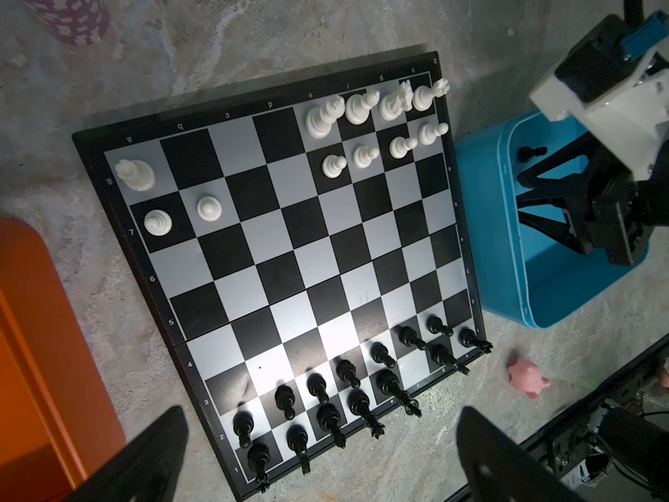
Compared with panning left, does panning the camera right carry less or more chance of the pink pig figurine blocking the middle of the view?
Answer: More
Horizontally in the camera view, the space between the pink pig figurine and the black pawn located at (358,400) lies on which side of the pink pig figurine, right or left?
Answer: Left
